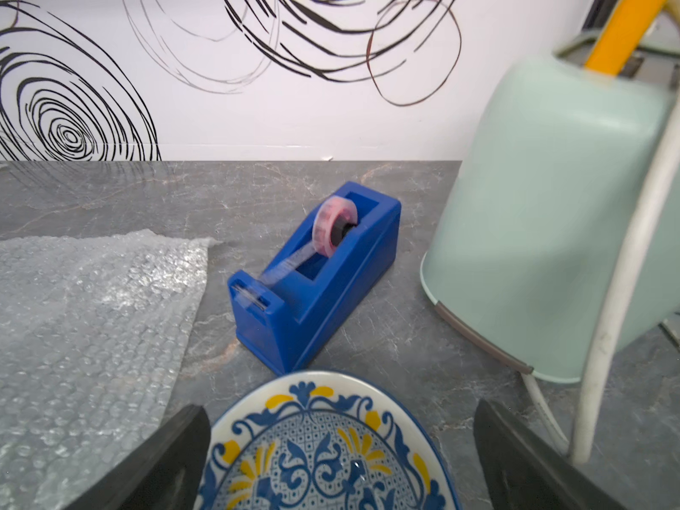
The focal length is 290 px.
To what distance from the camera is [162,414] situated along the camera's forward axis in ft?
0.630

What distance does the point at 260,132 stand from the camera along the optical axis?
0.458 metres

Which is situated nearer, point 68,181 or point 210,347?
point 210,347

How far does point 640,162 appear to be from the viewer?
113mm

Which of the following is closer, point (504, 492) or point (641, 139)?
point (504, 492)

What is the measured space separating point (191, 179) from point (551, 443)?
465 millimetres

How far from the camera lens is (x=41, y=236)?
12.75 inches

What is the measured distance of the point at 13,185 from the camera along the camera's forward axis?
40.3 cm

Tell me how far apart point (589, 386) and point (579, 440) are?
0.99 inches

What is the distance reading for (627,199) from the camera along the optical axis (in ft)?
0.399

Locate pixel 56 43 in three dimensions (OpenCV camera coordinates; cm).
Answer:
(-40.0, -27.7, 40.2)

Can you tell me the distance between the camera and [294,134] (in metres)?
0.457

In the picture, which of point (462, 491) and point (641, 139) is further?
point (462, 491)

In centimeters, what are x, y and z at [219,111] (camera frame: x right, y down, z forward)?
(-18.8, -20.8, 44.4)

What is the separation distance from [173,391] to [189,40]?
418 millimetres

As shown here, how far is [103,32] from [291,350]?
493 millimetres

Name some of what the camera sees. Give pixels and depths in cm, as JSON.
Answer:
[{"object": "blue bowl", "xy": [325, 441], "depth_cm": 15.0}]

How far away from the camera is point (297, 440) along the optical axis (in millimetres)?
151
